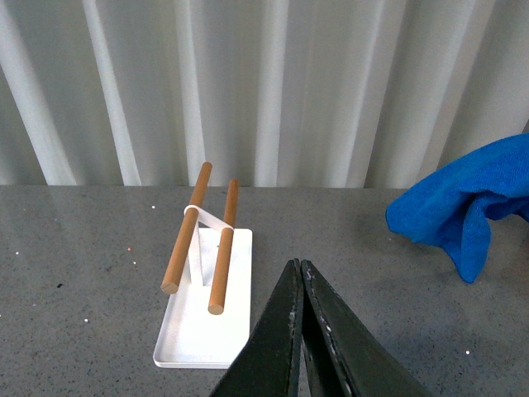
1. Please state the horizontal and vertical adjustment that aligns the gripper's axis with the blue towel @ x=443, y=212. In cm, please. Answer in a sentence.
Aligning the claw with the blue towel @ x=443, y=212 in the end effector's frame takes 21.0 cm right and 14.1 cm down.
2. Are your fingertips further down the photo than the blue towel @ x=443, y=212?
Yes.
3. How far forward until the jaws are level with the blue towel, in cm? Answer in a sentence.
It's 26.2 cm.
